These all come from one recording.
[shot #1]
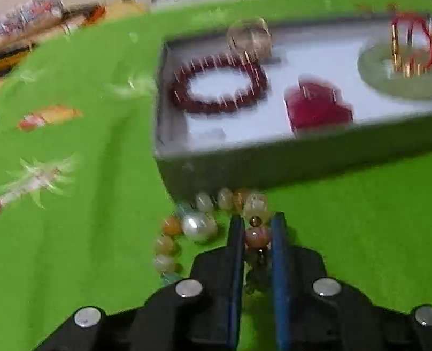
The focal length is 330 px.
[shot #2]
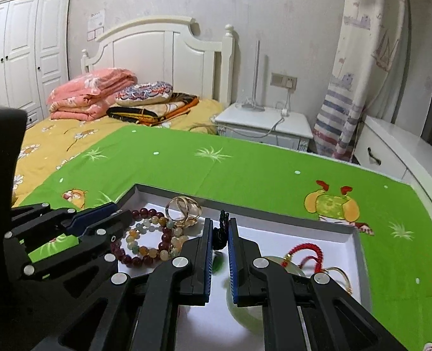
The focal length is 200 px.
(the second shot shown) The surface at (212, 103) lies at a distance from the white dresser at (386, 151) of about 104 cm.
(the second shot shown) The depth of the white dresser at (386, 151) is 47 cm.
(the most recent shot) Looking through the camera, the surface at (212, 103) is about 122 cm away.
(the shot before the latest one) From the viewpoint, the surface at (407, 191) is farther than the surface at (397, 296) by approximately 4 cm.
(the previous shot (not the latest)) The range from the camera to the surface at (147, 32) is 39 cm.
